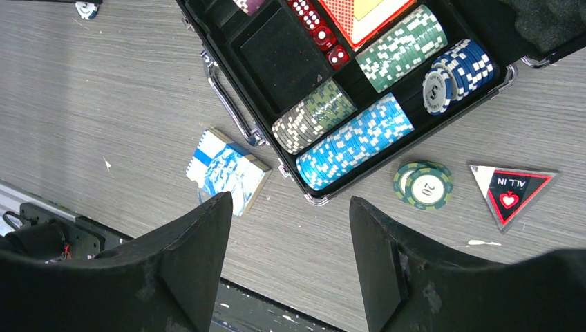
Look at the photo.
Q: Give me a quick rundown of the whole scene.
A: An open black case with a metal handle sits on a grey wood-grain surface, holding rows of poker chips, red dice and a red item that looks like playing cards. Outside the case are some loose green chips, a blue and white packet, and a red, white and black triangular item with a heart on it. Two dark gripper fingers reach in from the bottom edge.
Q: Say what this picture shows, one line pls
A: A wrist-camera view of a gripper over an open poker chip case, with a few game pieces lying outside it.
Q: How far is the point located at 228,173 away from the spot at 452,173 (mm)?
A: 235 mm
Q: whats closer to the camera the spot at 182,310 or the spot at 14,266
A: the spot at 14,266
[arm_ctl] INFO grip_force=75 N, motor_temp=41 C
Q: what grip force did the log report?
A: The logged grip force was 75 N.
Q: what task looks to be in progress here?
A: It looks like packing or unpacking a poker set.
